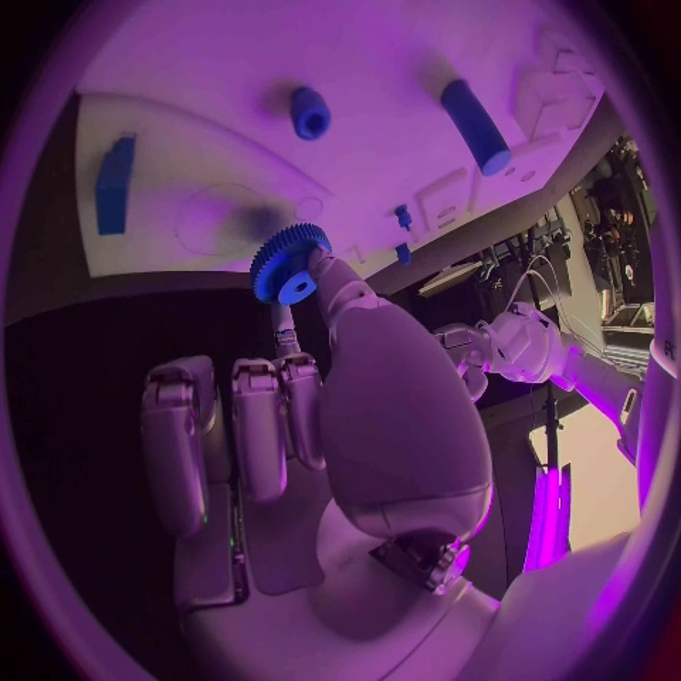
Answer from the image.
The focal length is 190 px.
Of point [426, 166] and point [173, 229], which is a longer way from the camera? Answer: point [426, 166]
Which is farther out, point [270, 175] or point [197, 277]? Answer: point [197, 277]
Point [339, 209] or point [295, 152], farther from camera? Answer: point [339, 209]
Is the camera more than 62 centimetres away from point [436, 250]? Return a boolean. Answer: false
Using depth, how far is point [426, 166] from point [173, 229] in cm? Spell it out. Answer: eighteen centimetres
